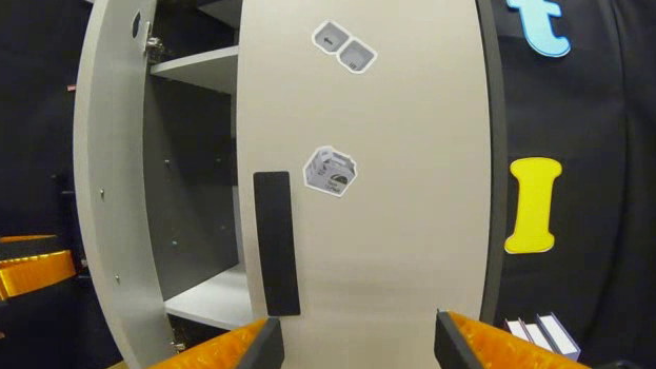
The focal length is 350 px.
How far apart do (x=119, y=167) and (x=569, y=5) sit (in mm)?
1293

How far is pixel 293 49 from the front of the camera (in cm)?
30.0

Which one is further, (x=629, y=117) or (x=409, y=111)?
(x=629, y=117)

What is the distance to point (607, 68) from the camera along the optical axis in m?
0.725

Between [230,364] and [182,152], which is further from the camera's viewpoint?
[182,152]

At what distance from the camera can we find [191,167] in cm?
59.0

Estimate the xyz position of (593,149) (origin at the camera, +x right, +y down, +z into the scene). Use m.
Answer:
(0.794, -0.110, 0.775)

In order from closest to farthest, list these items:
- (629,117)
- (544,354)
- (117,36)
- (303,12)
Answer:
(544,354) < (303,12) < (117,36) < (629,117)

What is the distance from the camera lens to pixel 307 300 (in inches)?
12.88

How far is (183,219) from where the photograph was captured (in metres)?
0.565

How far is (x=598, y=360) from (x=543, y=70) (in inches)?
44.73

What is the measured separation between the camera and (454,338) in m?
0.114

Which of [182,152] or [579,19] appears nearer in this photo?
[182,152]

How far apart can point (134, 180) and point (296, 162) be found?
291 millimetres

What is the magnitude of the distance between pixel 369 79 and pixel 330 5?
0.098 meters

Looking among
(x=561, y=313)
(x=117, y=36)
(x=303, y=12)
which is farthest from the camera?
(x=561, y=313)

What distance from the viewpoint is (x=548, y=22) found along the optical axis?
767 mm

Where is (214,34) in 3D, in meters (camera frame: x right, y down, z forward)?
(-0.248, -0.357, 0.621)

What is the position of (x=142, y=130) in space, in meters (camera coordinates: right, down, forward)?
(-0.294, -0.092, 0.467)

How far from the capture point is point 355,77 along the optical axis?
0.302 metres

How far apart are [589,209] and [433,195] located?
84.6 cm

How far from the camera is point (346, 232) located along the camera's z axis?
31.8 cm

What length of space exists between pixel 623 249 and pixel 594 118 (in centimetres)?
48.5
